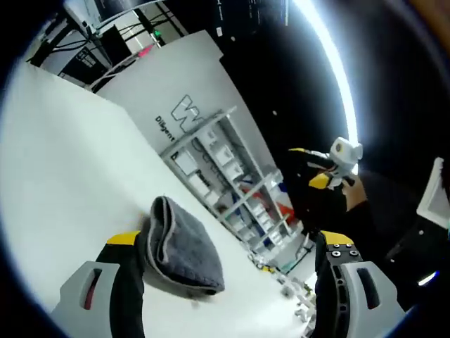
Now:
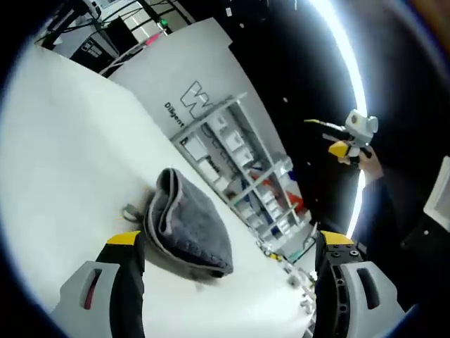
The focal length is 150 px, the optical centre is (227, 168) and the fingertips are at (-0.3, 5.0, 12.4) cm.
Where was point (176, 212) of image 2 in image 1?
[170, 241]
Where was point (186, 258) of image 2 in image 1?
[183, 281]
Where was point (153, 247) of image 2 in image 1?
[152, 272]
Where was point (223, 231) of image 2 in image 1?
[214, 253]
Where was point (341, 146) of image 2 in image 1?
[322, 179]
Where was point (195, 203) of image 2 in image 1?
[187, 231]
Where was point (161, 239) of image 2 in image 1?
[160, 267]
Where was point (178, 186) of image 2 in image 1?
[172, 217]
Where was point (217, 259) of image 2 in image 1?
[209, 280]
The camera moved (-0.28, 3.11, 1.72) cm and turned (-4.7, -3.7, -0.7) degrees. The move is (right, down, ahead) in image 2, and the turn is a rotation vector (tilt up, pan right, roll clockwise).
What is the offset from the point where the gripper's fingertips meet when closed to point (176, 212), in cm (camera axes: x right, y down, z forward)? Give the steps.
Same point in image 1: (170, 241)
Lens distortion: too large to triangulate
Depth ≈ 18.0 cm
Right of the camera ≈ -6.6 cm
Down from the camera ≈ 5.7 cm
Offset = (right, down, depth) − fingertips = (-6.6, 5.7, 18.0) − (-0.3, 5.0, 12.4) = (-6.3, 0.7, 5.6) cm
If I closed now, would that point be between the fingertips? no
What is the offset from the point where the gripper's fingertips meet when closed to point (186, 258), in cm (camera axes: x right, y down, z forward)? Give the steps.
Same point in image 1: (183, 281)
Lens distortion: too large to triangulate
Depth ≈ 15.6 cm
Right of the camera ≈ -5.0 cm
Down from the camera ≈ 11.0 cm
Offset = (right, down, depth) − fingertips = (-5.0, 11.0, 15.6) − (-0.3, 5.0, 12.4) = (-4.7, 6.0, 3.2) cm
If I closed now, would that point be between the fingertips? no
